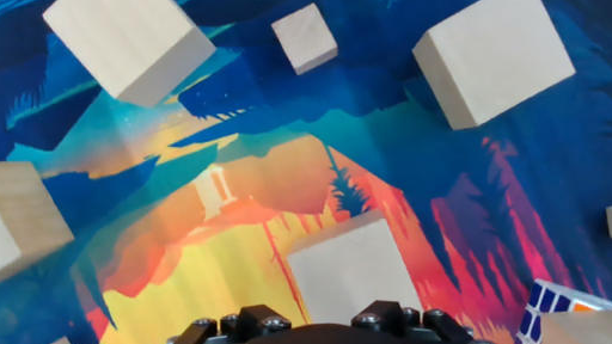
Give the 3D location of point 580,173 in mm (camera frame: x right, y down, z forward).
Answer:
(177, 1, 343)

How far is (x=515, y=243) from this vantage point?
347 millimetres

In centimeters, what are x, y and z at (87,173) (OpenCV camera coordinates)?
(-14.4, 0.1, 36.3)

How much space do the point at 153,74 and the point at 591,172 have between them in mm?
278

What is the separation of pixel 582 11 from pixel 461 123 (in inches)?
4.50

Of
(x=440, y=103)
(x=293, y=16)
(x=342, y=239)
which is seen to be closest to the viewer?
(x=342, y=239)

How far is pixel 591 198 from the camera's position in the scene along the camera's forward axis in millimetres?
343

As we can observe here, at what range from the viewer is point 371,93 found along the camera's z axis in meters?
0.350

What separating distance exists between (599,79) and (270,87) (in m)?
0.211

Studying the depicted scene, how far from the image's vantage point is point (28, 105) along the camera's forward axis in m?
0.364

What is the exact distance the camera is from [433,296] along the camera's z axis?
0.352 metres

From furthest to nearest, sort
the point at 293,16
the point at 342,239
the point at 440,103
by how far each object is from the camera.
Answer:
the point at 440,103, the point at 293,16, the point at 342,239

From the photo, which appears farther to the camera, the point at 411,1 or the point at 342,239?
the point at 411,1

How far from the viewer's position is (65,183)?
1.195 ft

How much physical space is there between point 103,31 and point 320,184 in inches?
6.17

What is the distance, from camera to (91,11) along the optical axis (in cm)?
29.9

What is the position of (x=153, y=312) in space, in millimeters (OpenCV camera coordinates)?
(-101, 93, 363)

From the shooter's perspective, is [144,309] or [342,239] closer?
[342,239]

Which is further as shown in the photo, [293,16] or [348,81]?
[348,81]

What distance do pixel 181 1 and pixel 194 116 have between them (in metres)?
0.075

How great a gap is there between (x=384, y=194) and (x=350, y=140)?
42 mm

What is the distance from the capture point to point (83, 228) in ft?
1.196

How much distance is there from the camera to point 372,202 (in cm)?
35.3
